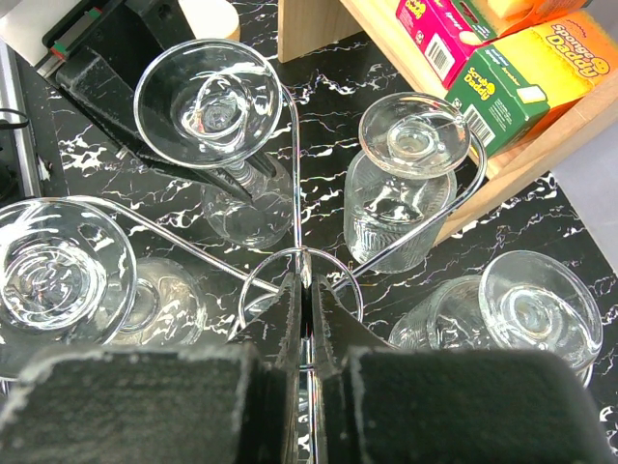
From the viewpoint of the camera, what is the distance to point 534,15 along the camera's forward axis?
32.1 centimetres

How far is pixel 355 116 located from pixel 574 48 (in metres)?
0.335

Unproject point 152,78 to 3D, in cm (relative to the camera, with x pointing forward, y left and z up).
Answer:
(18.0, 7.7, 7.5)

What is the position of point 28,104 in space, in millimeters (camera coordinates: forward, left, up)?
(558, 425, 196)

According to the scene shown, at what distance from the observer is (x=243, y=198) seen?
242 millimetres

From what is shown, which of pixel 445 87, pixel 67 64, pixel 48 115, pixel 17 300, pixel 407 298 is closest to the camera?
pixel 17 300

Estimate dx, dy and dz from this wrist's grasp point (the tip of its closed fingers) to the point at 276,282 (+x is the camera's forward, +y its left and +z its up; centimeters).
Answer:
(35.4, 4.6, -4.3)

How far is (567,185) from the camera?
0.590m

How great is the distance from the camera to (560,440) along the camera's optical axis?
30 millimetres

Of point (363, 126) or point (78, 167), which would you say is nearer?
point (363, 126)

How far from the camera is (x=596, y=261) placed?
56.3 centimetres

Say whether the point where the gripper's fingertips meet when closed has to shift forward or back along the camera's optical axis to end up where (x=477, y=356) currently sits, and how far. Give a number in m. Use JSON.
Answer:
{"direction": "back", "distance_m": 0.114}

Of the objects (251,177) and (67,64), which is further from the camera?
(251,177)

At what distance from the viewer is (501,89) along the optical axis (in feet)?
0.949

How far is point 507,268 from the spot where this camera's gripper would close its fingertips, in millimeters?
95

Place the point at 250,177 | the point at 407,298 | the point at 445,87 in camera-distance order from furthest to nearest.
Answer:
the point at 407,298 > the point at 445,87 > the point at 250,177

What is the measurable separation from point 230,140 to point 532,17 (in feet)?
0.995

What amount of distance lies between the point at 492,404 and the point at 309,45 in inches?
26.83

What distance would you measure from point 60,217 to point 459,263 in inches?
19.63

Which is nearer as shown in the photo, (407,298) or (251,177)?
(251,177)

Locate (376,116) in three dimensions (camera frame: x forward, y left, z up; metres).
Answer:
(0.198, -0.033, 0.063)

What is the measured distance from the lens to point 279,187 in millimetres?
269

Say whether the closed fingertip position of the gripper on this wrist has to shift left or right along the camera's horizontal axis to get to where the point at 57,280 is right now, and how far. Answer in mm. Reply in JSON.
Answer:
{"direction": "left", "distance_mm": 100}

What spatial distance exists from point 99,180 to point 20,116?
15.9 cm

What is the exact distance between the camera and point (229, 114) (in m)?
0.191

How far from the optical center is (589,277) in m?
0.553

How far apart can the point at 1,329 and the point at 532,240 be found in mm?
617
